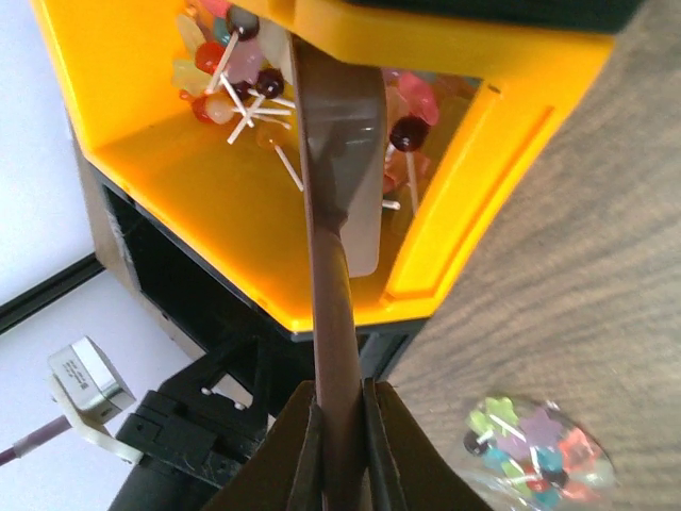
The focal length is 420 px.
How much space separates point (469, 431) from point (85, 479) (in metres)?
0.590

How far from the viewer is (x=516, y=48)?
8.9 cm

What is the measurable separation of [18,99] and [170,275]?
26.8 cm

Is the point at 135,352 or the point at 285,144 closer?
the point at 285,144

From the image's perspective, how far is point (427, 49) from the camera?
3.40 inches

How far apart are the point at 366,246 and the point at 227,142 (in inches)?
4.77

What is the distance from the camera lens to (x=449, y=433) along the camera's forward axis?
29.8cm

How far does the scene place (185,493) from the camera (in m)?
0.209

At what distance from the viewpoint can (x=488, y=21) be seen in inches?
3.32

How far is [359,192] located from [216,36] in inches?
4.73

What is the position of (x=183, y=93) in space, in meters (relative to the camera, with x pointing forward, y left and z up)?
(0.210, 0.079, 0.083)

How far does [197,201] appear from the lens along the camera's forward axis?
191mm

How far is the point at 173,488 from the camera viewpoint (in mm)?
208

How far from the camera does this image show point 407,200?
181 millimetres

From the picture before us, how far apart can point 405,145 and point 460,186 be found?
4.3 cm

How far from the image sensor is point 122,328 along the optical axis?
689 mm

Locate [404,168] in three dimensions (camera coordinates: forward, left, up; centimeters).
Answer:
(17.4, -2.8, 3.6)

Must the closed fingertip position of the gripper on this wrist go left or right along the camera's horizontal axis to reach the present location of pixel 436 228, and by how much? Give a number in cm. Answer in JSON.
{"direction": "right", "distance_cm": 3.1}

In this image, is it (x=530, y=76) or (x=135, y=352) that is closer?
(x=530, y=76)

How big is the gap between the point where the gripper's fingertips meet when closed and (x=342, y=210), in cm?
5.2

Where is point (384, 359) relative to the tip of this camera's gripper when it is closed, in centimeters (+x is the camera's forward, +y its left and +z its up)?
(13.0, -2.4, -2.2)

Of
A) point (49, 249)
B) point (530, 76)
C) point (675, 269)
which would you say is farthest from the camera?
point (49, 249)

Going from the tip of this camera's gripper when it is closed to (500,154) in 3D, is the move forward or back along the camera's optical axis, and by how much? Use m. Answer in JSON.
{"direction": "forward", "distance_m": 0.022}

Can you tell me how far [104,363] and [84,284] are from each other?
542 mm

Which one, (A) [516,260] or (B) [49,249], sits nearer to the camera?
(A) [516,260]

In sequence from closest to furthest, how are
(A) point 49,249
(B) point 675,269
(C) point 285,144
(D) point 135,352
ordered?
(B) point 675,269
(C) point 285,144
(A) point 49,249
(D) point 135,352

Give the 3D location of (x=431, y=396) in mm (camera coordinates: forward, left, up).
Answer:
(284, -64, -97)
